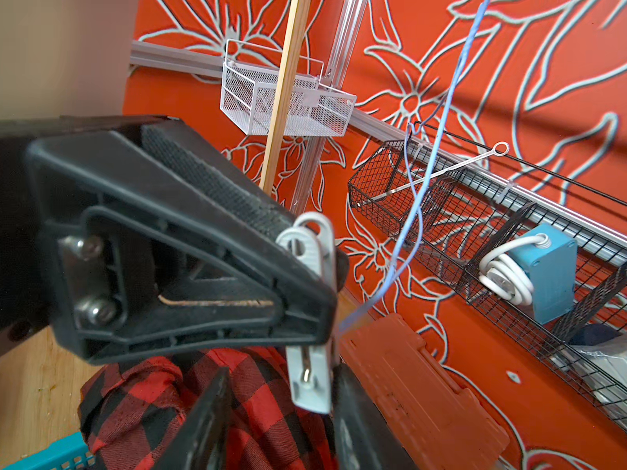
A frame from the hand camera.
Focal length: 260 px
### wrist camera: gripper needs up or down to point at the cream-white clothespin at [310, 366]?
up

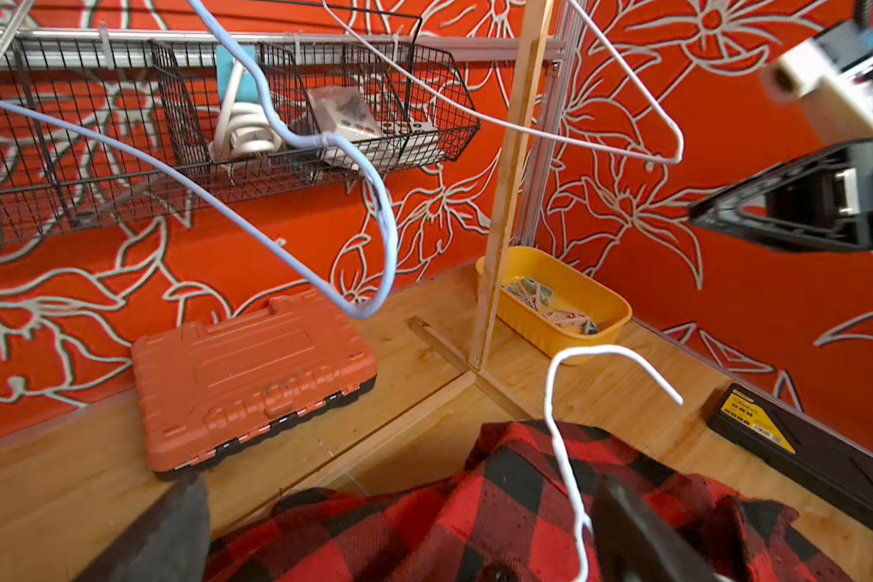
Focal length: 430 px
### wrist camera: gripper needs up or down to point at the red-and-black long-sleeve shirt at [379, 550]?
down

